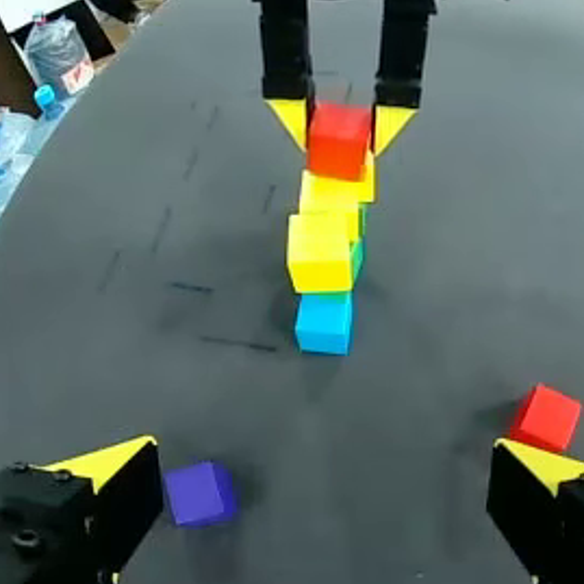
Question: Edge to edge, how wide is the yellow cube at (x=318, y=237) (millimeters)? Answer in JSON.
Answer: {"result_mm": 30}

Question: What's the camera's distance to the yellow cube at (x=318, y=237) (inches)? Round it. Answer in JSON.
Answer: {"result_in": 9}

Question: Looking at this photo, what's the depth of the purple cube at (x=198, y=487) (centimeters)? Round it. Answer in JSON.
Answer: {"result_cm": 22}

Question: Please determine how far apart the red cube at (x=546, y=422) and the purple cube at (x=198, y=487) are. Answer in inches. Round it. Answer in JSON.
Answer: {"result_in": 8}

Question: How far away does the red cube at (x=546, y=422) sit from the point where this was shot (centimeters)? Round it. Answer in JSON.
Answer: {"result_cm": 22}

